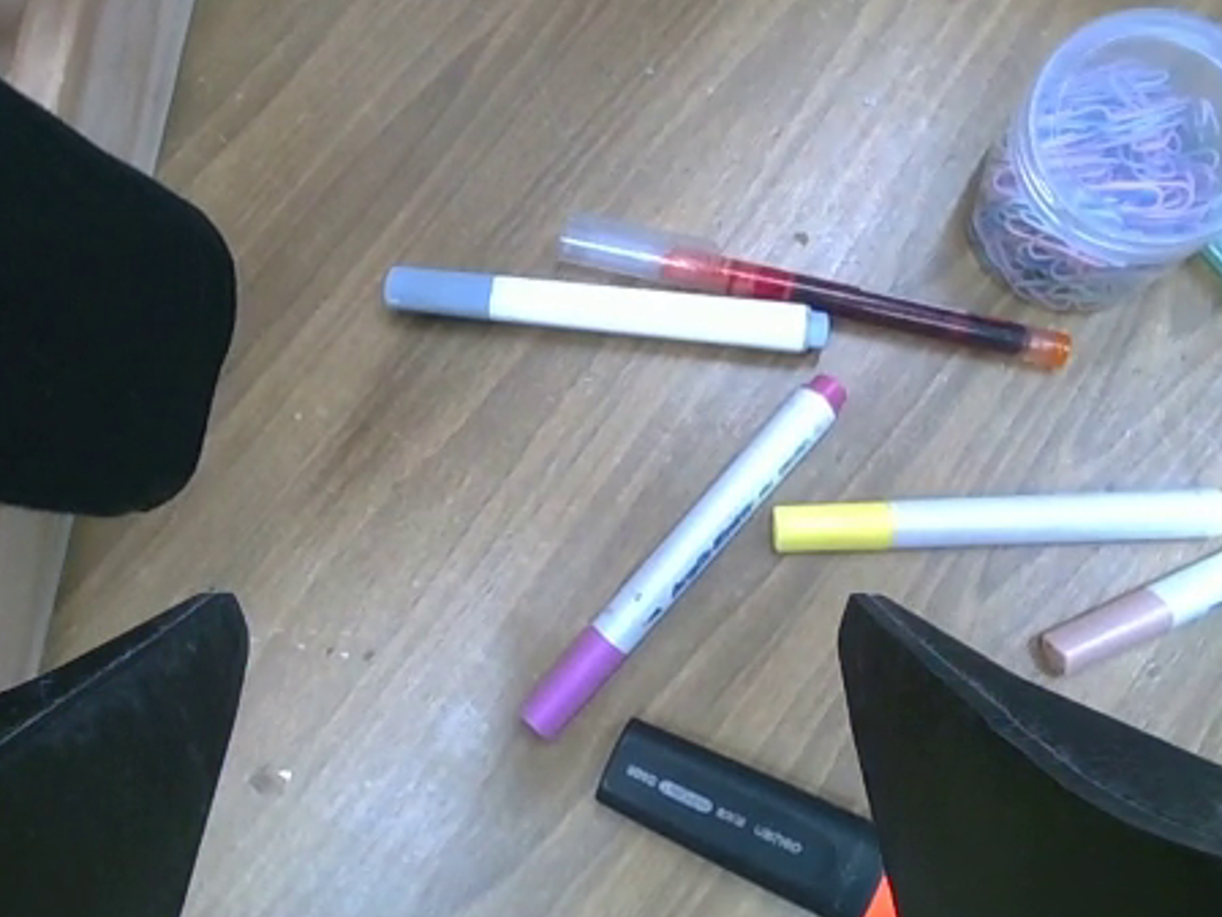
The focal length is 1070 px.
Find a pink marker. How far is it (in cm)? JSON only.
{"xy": [804, 420], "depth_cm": 28.4}
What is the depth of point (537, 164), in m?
0.310
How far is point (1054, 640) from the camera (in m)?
0.274
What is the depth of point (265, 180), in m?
0.316
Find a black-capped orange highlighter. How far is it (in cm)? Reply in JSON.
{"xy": [755, 825], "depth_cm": 26.7}
